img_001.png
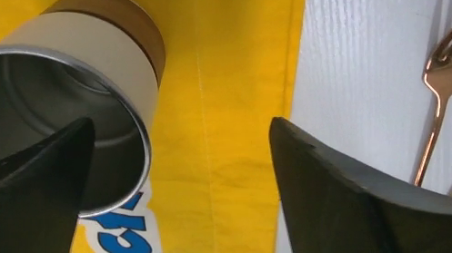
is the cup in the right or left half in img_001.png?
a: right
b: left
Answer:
b: left
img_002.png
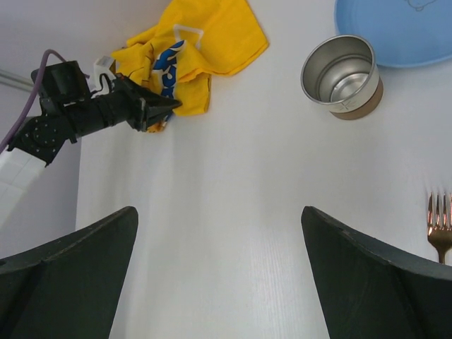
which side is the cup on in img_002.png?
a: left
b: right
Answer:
b: right
